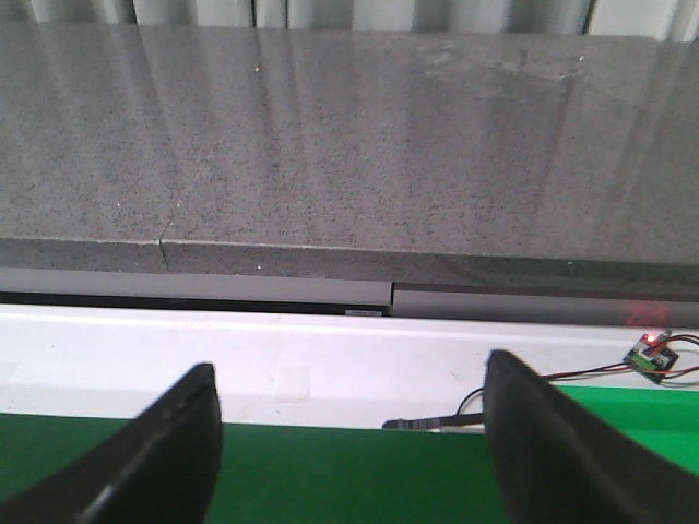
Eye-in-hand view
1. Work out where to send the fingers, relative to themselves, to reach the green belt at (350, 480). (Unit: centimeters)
0.2 to the left, 19.7 down, 18.3 forward
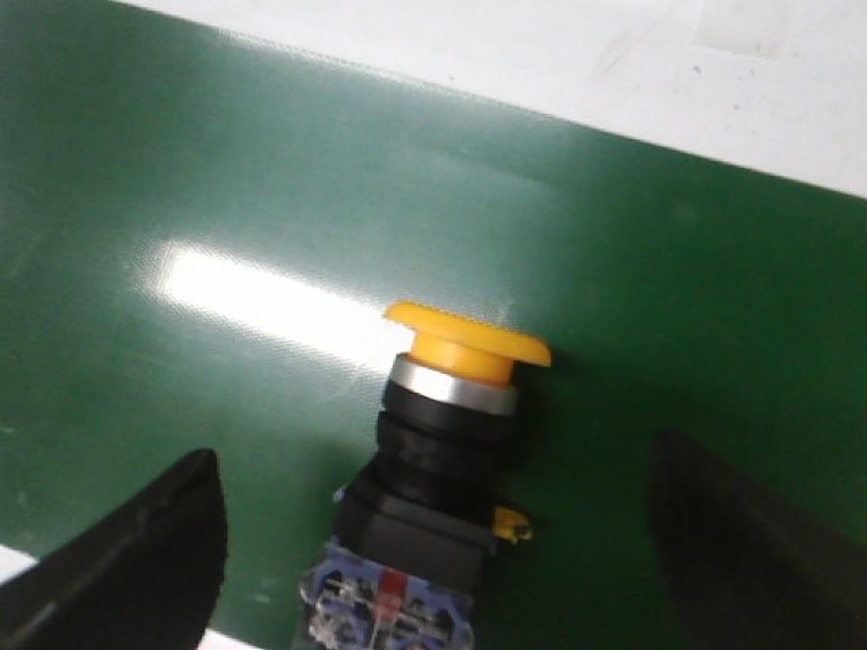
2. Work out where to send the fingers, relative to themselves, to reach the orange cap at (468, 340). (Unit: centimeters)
0.5 to the right, 1.5 up, 3.3 forward
